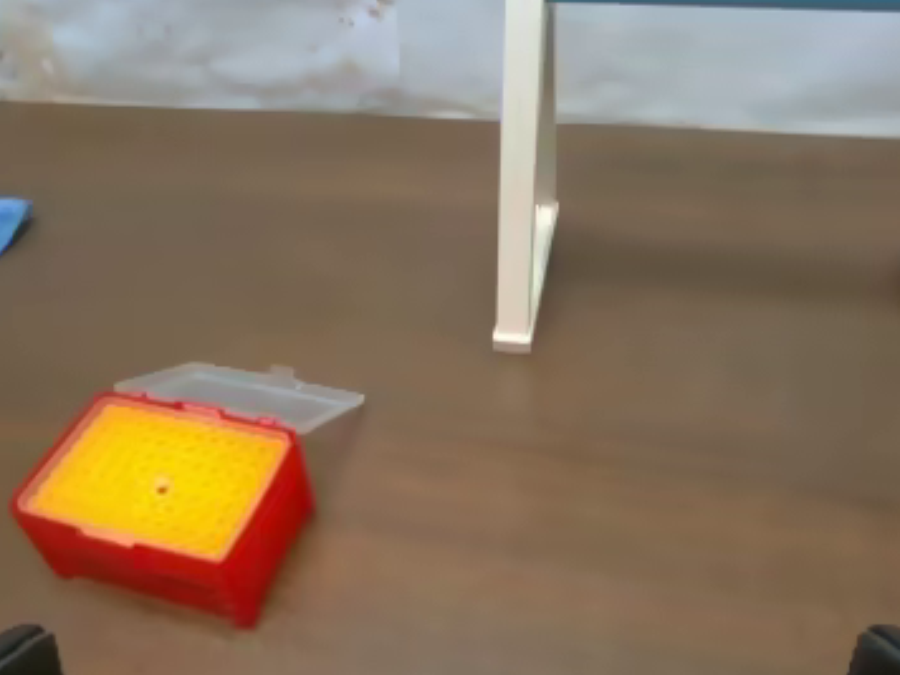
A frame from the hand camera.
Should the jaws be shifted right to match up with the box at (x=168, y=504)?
no
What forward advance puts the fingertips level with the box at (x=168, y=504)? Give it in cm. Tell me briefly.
Looking down the gripper's axis, the fingertips are behind the box at (x=168, y=504) by 24.7 centimeters.
